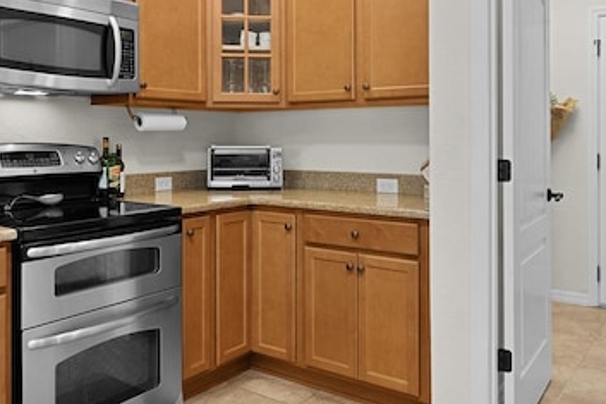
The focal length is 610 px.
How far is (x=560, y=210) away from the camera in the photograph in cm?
477

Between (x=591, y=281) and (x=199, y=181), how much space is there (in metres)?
2.96

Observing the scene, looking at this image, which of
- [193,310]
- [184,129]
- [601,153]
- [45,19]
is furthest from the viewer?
[601,153]

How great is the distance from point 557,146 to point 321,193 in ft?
7.32

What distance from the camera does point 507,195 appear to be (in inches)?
96.7

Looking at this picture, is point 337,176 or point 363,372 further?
point 337,176

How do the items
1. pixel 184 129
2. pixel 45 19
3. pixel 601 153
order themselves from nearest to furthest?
pixel 45 19 → pixel 184 129 → pixel 601 153

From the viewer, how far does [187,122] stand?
3.65m

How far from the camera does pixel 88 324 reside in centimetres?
227

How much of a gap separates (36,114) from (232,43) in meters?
1.16

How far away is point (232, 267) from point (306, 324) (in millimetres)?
454

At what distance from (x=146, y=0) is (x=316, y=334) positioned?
6.06ft

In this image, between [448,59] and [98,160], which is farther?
[98,160]

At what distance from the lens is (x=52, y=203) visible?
8.94ft

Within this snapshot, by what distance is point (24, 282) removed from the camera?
206 centimetres

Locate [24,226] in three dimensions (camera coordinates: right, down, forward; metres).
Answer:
(-1.00, 0.09, 2.13)

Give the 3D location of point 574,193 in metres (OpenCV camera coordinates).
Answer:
(2.00, -0.08, 4.69)

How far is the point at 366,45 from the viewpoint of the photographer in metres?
3.15

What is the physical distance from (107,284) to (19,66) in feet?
3.10

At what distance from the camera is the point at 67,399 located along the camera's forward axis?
2254mm

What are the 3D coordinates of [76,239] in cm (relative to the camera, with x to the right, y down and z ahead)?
(-83, 14, 219)

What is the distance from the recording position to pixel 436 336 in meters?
2.58

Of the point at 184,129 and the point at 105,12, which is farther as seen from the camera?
the point at 184,129
